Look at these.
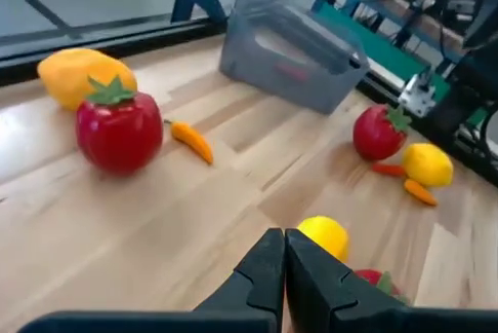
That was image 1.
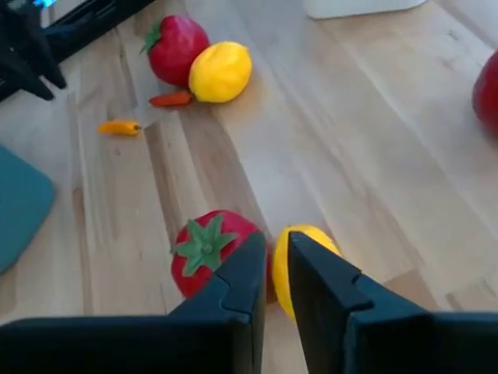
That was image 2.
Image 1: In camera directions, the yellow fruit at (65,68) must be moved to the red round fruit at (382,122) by 12 in to the right, 1 in down and 6 in forward.
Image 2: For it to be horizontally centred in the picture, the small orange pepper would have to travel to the right.
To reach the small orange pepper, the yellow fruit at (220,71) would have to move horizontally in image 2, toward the left.
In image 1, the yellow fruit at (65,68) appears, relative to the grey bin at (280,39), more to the left.
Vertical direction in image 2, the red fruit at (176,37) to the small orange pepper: down.
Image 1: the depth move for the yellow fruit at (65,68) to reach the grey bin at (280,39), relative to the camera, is farther
